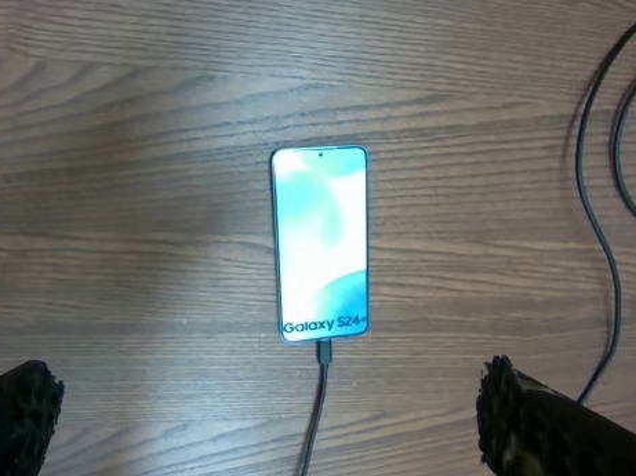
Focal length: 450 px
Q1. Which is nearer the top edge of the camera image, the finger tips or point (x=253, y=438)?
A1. the finger tips

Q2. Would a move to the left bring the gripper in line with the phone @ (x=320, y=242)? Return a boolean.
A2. false

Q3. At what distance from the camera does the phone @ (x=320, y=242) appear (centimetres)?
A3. 35.6 cm

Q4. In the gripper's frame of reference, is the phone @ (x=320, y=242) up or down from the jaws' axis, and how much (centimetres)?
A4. down: 9.4 cm

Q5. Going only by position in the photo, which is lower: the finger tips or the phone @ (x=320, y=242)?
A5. the finger tips

